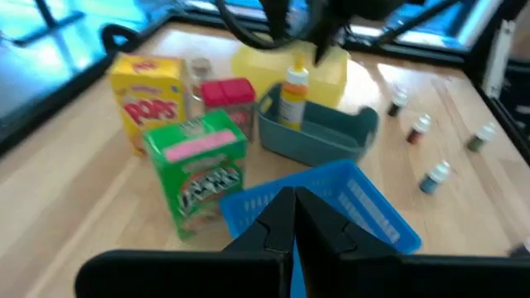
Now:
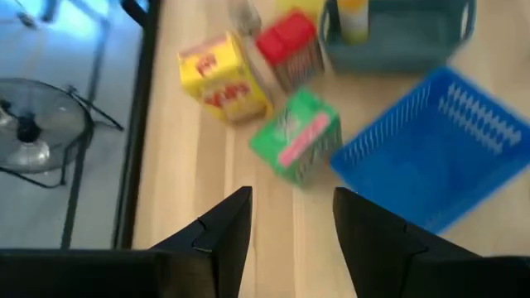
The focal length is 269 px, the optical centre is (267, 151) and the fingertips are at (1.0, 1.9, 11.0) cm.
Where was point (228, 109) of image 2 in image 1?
[144, 127]
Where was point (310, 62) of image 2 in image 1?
[240, 122]
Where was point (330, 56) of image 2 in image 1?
[260, 125]
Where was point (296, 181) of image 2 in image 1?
[177, 217]
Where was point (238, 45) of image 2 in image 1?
[183, 68]
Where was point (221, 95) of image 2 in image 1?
[143, 108]
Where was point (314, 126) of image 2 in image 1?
[217, 137]
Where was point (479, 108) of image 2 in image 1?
[371, 206]
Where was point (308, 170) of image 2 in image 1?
[195, 203]
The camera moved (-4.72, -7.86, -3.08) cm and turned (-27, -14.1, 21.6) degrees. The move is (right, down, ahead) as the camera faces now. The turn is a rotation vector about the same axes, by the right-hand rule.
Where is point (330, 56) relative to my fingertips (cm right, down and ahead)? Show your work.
Same point in image 1: (260, 125)
Lens distortion: small
Without the rotation = (260, 125) rotated by (27, 14.1, -21.6) degrees = (293, -28)
Parallax in y = -28 - 56 = -84 px
Pixels from centre = -28 - 151 = -179 px
Depth = (focal length × move down - pixels from centre × move ahead) / parallax = (269 × (-7.86) - (-179) × (-3.08)) / (-84) = (-2114.34 - 551.32) / (-84) = -2665.66 / (-84) = 31.7 cm
Right of the camera = (x - centre x) × depth / focal length = (330 - 267) × 31.7 / 269 = 7.4 cm
Down from the camera = (y - centre y) × depth / focal length = (56 - 151) × 31.7 / 269 = -11.2 cm
From the fingertips = (right, down, depth) - fingertips = (7.4, -11.2, 31.7) - (1.0, 1.9, 11.0) = (6.4, -13.1, 20.7) cm
Between the fingers? no
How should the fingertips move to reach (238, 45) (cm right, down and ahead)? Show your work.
Same point in image 1: (183, 68)
Lens distortion: small
Without the rotation = (183, 68) rotated by (27, 14.1, -21.6) degrees = (183, -56)
Parallax in y = -56 - 45 = -101 px
Pixels from centre = -56 - 151 = -207 px
Depth = (focal length × move down - pixels from centre × move ahead) / parallax = (269 × (-7.86) - (-207) × (-3.08)) / (-101) = (-2114.34 - 637.56) / (-101) = -2751.9 / (-101) = 27.2 cm
Right of the camera = (x - centre x) × depth / focal length = (238 - 267) × 27.2 / 269 = -2.9 cm
Down from the camera = (y - centre y) × depth / focal length = (45 - 151) × 27.2 / 269 = -10.7 cm
From the fingertips = (right, down, depth) - fingertips = (-2.9, -10.7, 27.2) - (1.0, 1.9, 11.0) = (-3.9, -12.6, 16.2) cm
Between the fingers? no
